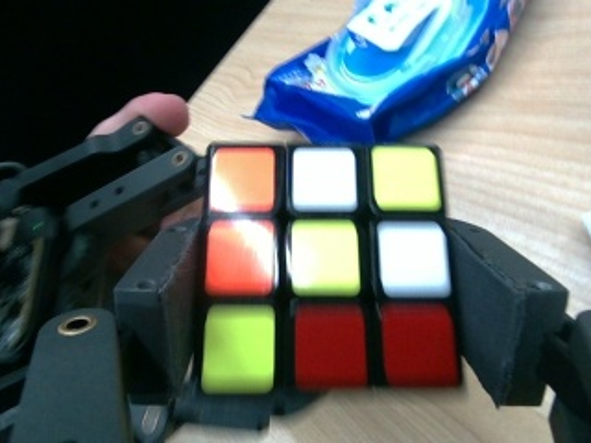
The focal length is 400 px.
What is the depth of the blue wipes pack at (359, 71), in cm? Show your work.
Real span ≈ 13.6 cm
Edge pixels: (274, 71), (492, 71)
Span in the image = 492 − 274 = 218 px
Depth = focal length × real span ÷ span in the image = 400 × 13.6 ÷ 218 = 25.0 cm
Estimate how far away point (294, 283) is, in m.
0.099
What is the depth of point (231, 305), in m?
0.095
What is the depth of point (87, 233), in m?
0.133
